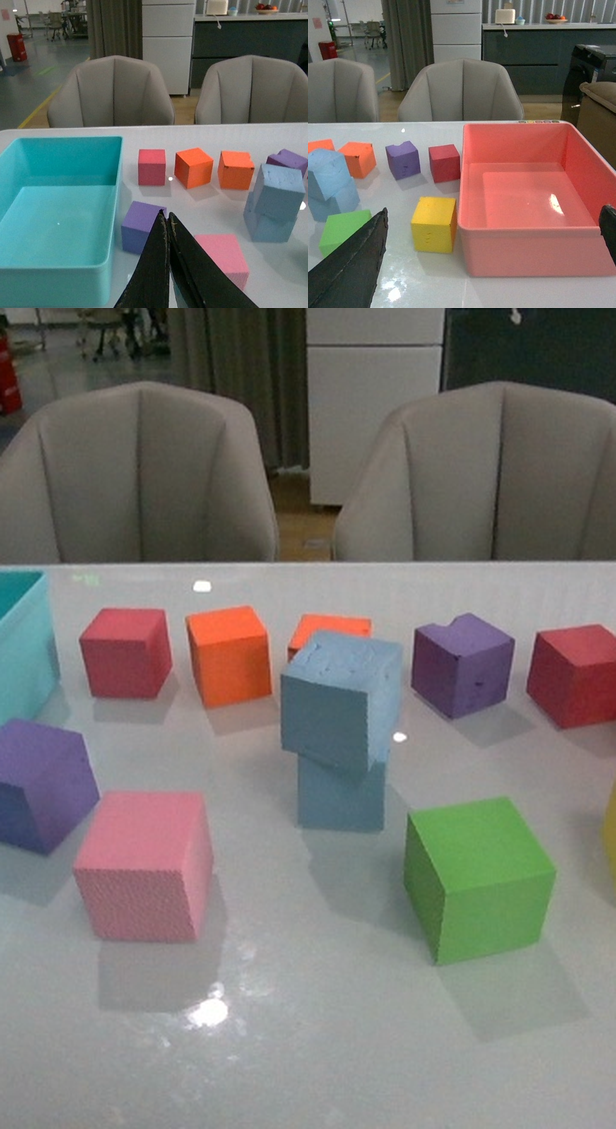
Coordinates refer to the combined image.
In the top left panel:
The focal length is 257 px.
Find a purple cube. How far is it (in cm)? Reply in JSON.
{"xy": [141, 225], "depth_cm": 38.7}
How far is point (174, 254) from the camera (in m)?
0.078
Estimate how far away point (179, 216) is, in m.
0.491
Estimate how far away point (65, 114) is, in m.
0.971
